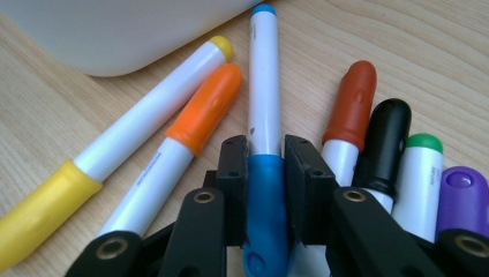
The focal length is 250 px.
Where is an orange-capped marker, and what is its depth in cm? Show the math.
Pixel: (189, 132)
Opposite edges: (160, 146), (187, 164)
Span in the image = sqrt((187 - 160)^2 + (164 - 146)^2) = 32 px
True span ≈ 1.3 cm
Depth = focal length * true span / span in the image = 250 * 1.3 / 32 = 10.2 cm
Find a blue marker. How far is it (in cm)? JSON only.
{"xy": [265, 255], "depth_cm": 7.6}
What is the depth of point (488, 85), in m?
0.131
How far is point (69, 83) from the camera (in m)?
0.131
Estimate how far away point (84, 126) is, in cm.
12.2
